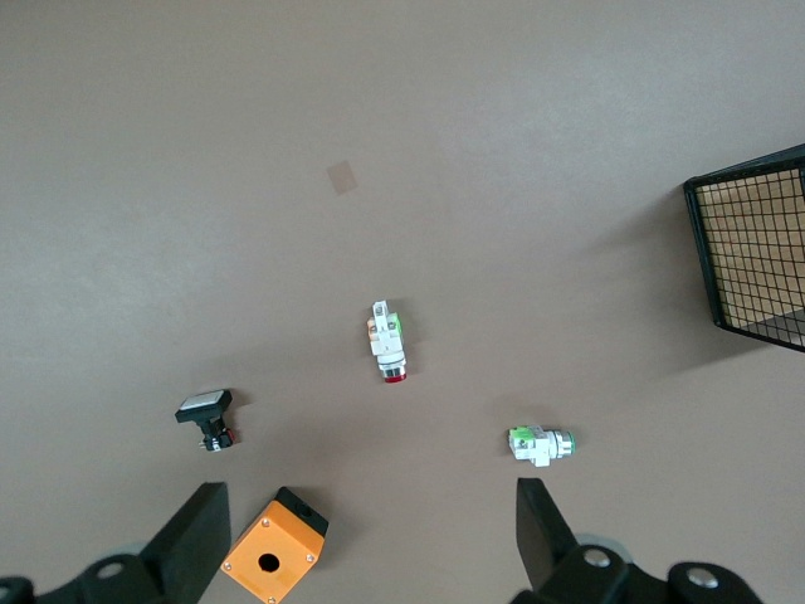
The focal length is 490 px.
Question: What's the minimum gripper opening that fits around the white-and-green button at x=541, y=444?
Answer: Just about 4.2 cm.

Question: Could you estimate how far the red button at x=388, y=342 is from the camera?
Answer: Maybe 48.4 cm.

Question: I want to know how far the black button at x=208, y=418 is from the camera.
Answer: Somewhere near 50.6 cm.

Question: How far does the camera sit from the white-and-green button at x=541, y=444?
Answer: 49.9 cm, roughly.

